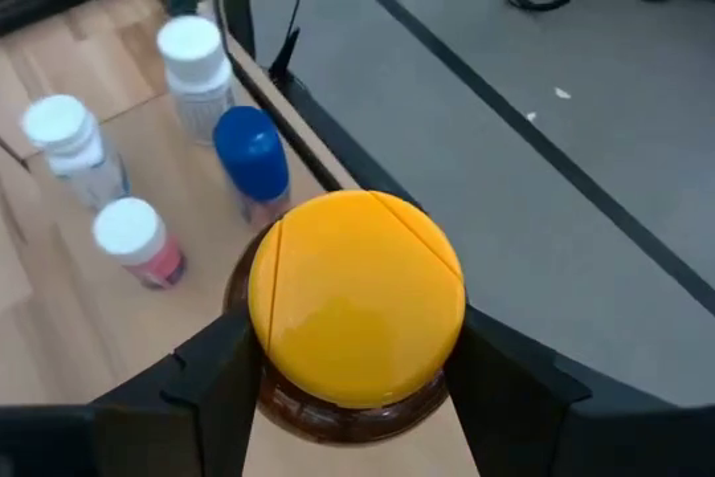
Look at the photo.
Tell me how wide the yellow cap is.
0.047 meters.

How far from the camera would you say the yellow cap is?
0.093 meters.

